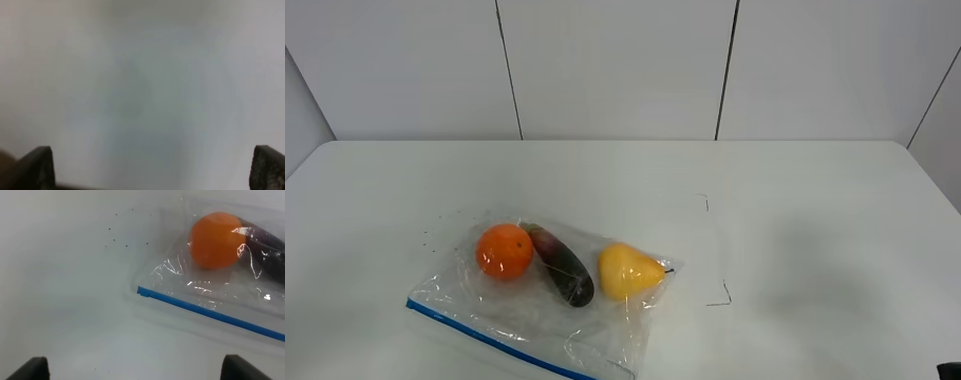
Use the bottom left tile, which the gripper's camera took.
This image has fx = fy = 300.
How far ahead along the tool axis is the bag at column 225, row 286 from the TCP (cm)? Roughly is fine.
29 cm

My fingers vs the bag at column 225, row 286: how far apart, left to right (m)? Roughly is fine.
right 0.13 m

